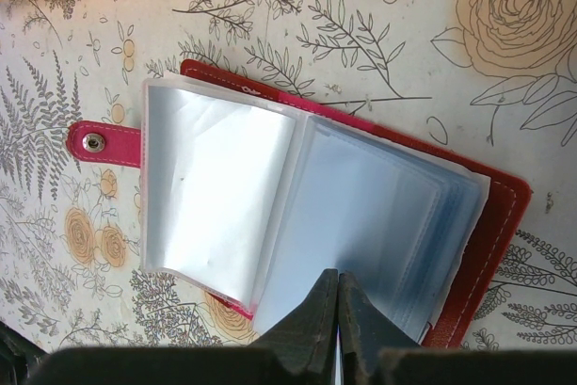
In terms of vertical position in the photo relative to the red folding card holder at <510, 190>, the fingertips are further down.
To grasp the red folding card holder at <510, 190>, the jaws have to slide right.
